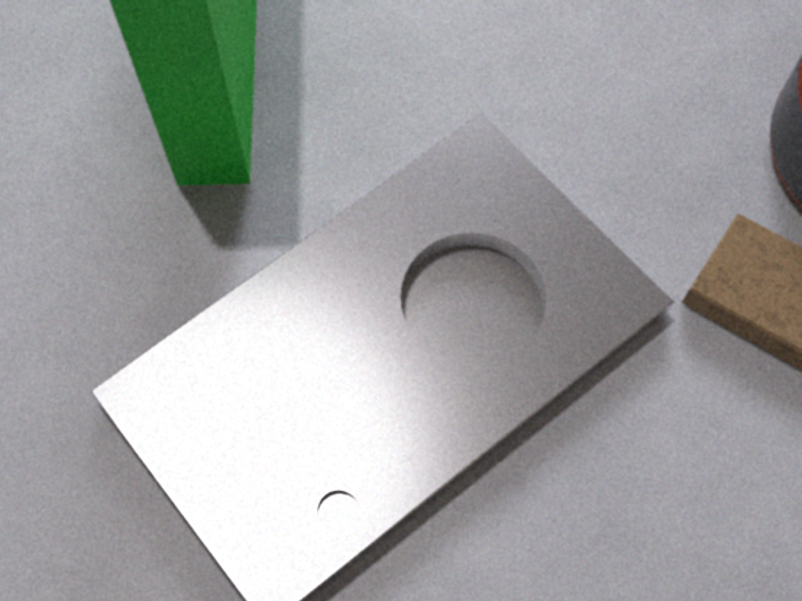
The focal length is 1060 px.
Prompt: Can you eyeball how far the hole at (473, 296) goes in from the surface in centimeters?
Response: 0.8 centimetres.

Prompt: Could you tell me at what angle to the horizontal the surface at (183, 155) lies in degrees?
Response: 90 degrees.

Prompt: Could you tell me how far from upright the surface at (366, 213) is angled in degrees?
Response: 90 degrees.

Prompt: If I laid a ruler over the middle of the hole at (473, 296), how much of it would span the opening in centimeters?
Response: 4.5 centimetres.

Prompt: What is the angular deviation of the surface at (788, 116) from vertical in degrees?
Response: 0 degrees.

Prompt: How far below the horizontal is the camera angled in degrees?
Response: 65 degrees.

